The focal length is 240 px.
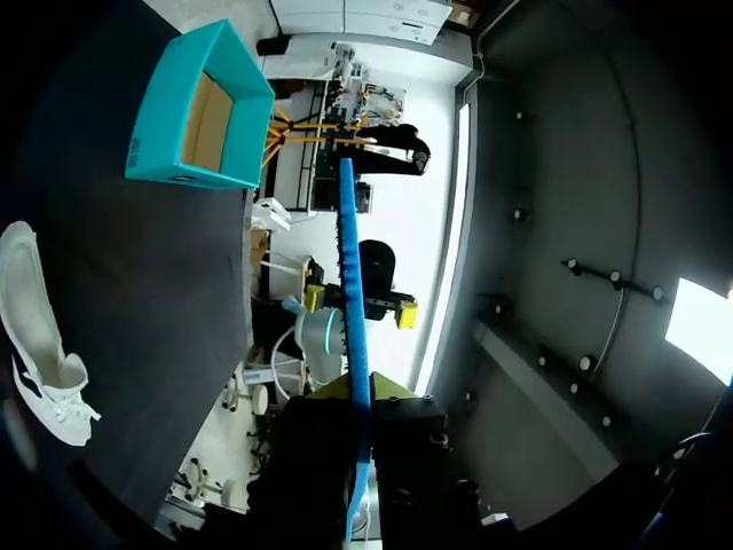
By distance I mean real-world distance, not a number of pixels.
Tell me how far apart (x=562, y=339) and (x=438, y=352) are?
180.9 cm

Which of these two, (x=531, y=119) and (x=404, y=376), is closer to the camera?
(x=531, y=119)

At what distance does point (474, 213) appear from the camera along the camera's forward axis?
278.3cm

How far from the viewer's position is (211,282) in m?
0.619

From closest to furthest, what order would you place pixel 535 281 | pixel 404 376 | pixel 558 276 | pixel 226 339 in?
1. pixel 226 339
2. pixel 558 276
3. pixel 535 281
4. pixel 404 376

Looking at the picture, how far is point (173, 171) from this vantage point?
0.867 feet

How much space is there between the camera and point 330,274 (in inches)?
124.51

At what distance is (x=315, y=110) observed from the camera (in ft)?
8.417

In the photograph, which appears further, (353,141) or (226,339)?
(353,141)

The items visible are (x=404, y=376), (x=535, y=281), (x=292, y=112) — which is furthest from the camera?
(x=404, y=376)

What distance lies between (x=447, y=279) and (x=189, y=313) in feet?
9.789

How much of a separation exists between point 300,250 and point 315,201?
753mm

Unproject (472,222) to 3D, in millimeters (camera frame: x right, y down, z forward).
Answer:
(1378, -741, 2814)

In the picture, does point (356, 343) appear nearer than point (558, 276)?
Yes

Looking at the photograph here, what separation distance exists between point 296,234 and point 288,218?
0.844ft

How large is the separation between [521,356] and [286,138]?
327.6cm

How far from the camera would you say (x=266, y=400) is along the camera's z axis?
2.213m

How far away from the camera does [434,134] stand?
284.8cm

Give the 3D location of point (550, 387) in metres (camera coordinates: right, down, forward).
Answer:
(1.624, 0.935, 1.495)

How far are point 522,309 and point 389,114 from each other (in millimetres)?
3071

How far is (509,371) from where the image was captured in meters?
2.170

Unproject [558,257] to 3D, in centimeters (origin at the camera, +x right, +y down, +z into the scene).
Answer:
(201.6, -24.6, 191.5)

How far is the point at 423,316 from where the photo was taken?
3.475 meters
